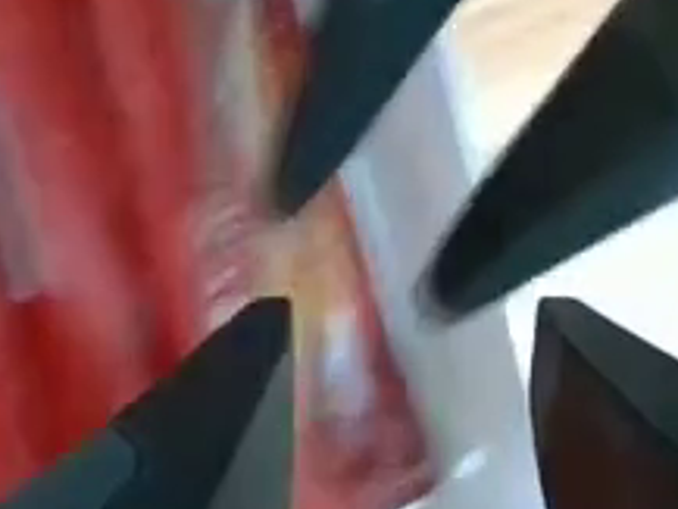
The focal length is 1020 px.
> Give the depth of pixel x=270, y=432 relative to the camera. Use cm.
Roughly 8.6 cm
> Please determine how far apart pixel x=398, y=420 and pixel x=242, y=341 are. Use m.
Roughly 0.145 m
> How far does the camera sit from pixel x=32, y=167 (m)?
Roughly 0.120 m
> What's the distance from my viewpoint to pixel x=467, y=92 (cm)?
Roughly 26.9 cm
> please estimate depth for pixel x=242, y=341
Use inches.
Roughly 3.7 in
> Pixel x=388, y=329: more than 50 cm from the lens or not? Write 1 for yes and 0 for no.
0
